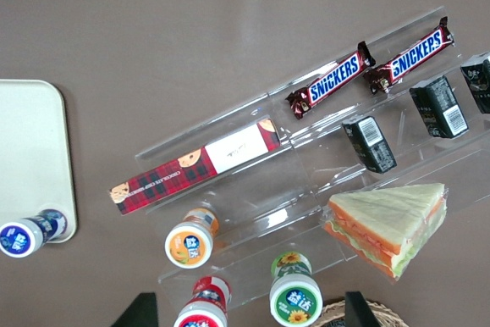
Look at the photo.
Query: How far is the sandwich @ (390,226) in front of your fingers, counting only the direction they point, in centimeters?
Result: approx. 16.6 cm
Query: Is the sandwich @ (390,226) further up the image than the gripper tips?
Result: yes
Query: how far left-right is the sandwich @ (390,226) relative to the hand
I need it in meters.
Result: 0.123 m right
